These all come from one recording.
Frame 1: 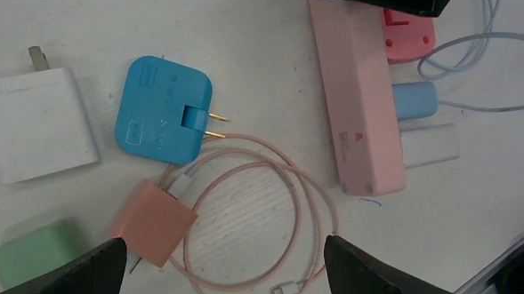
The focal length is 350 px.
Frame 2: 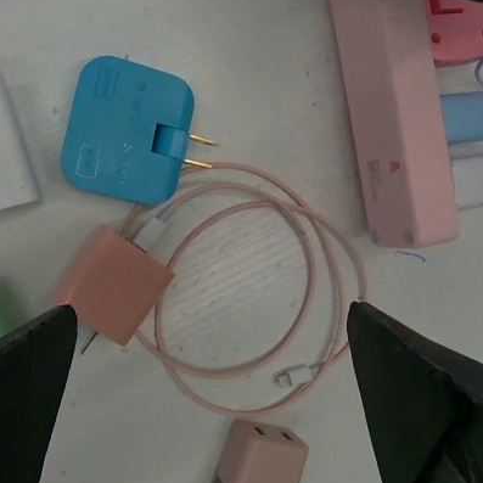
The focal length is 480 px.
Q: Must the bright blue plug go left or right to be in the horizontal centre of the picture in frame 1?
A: right
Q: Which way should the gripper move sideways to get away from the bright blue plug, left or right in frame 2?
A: right
